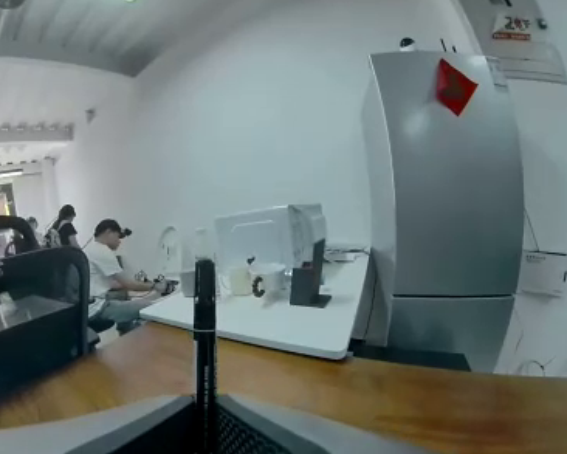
Depth estimate for the point at <110, 96>, please. Measure in m. Digits only.

2.23

If I'm looking through this camera, how far away is the point at <113, 120> (m)? Digits only.

2.23

what is distance of the point at <313, 95> to the camera
Measure in m. Digits only.

1.43

I'm trying to figure out if the point at <208, 106> or the point at <76, 166> is closer to the camera. Which?

point at <208, 106>

